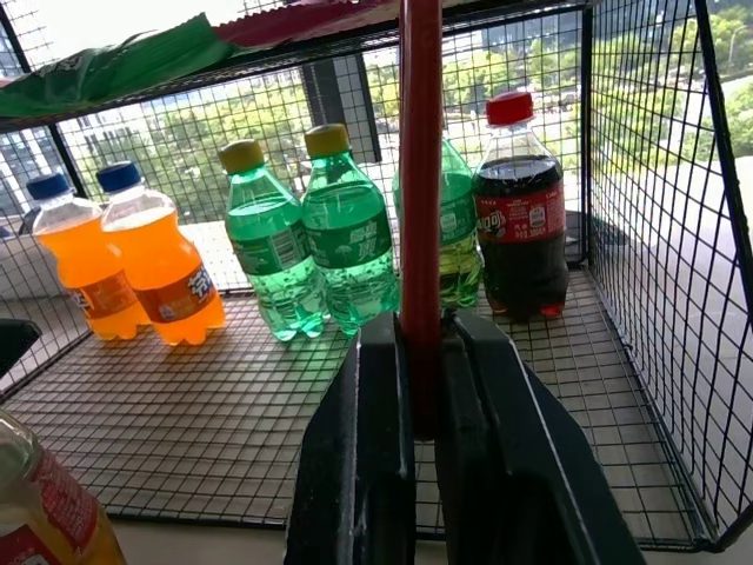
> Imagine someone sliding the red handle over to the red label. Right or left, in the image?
Right.
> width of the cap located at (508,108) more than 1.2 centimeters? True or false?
True.
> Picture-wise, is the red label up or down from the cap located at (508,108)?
Down.
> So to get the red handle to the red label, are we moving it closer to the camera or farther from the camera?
Farther.
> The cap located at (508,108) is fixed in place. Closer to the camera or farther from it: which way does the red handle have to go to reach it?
Farther.
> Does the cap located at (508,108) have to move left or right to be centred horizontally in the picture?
Left.
